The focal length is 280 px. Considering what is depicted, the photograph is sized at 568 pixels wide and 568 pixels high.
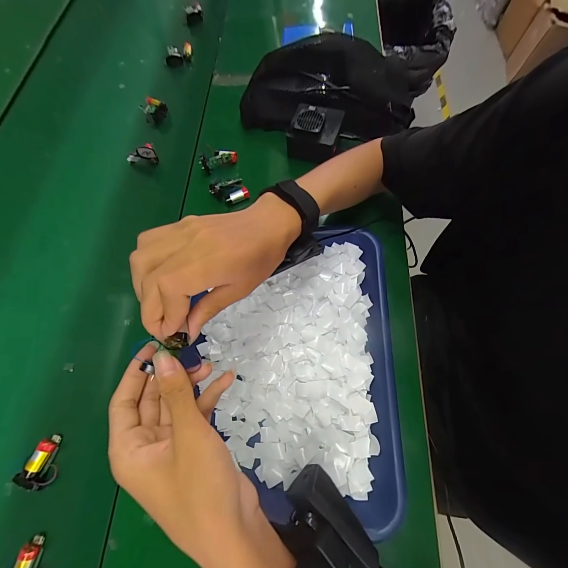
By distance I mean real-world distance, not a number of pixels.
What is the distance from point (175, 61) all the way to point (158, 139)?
0.616 ft

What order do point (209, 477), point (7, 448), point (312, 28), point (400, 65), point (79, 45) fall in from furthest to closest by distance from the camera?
point (400, 65) > point (79, 45) > point (312, 28) > point (7, 448) > point (209, 477)

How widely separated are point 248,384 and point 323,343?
103mm

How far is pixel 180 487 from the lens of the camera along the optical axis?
160 mm

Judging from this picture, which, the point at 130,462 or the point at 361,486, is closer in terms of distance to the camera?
the point at 130,462

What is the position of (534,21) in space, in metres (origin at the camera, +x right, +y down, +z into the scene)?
(1.287, -1.349, 1.458)

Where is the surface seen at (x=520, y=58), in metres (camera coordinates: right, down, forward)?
(1.305, -1.247, 1.566)

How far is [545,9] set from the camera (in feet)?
4.597

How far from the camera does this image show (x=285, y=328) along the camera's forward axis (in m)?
0.353

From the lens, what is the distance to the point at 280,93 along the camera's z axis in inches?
18.85

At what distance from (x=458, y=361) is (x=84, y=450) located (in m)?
0.480

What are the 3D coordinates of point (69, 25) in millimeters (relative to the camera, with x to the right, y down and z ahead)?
(-500, -603, 662)

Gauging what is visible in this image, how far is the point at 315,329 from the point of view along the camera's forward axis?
13.90 inches

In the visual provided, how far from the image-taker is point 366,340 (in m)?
0.340

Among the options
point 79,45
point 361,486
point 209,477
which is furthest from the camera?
point 79,45

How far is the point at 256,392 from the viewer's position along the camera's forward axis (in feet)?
1.084

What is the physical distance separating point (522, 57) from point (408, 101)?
1167mm

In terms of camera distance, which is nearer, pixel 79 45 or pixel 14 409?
pixel 14 409

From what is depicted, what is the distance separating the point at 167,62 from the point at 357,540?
804mm

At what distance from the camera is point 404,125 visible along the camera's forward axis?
0.489 m

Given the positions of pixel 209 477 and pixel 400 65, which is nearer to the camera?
pixel 209 477

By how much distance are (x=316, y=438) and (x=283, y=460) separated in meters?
0.043

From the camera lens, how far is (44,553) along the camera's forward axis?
302 millimetres
